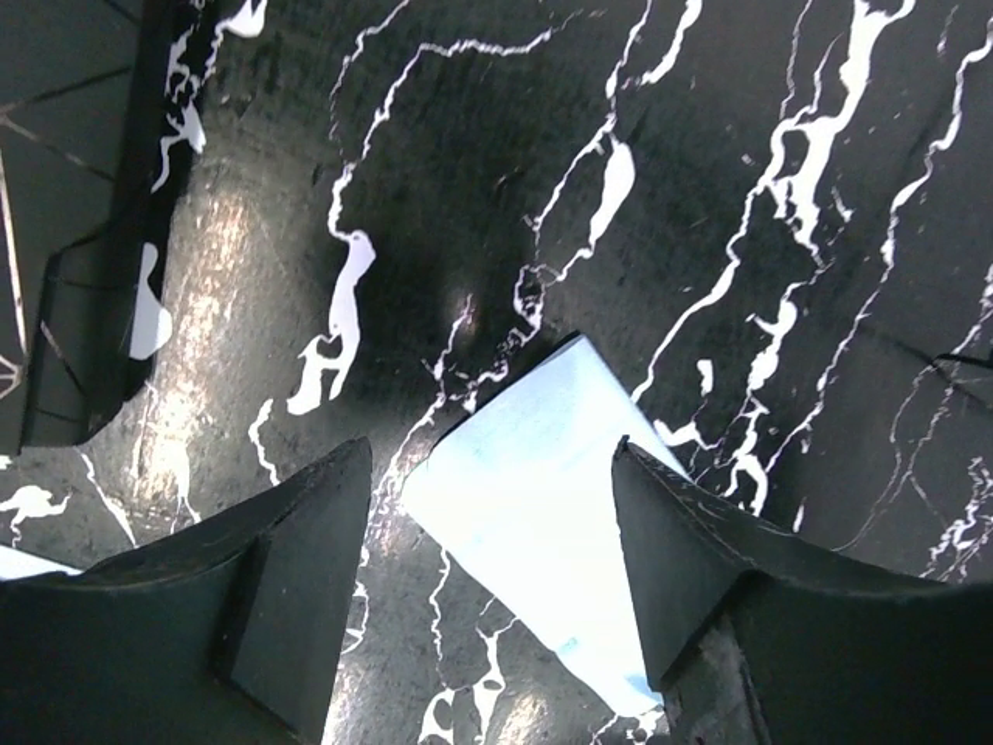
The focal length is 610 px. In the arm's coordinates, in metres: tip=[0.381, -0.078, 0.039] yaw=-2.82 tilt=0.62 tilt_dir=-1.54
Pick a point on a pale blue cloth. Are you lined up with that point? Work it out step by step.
Pale blue cloth: pixel (536, 514)
Where the gripper would land if lowered vertically: (473, 418)
Gap right in the image ≈ 0.019 m
Gap up in the image ≈ -0.034 m
Image right, in the arm's axes = (cos(yaw), sin(yaw)) = (cos(-2.82), sin(-2.82)) = (-0.949, -0.316)
Image up, in the arm's axes = (-sin(yaw), cos(yaw)) = (0.316, -0.949)
Move = gap right × image right + gap up × image up = 0.019 × (-0.949, -0.316) + (-0.034) × (0.316, -0.949) = (-0.029, 0.026) m
Target = tip + move = (0.381, -0.078) + (-0.029, 0.026) = (0.352, -0.052) m
Length of the move = √((-0.029)² + 0.026²) = 0.039 m
Lined up (within 0.02 m)? 0.039 ≥ 0.02, so no
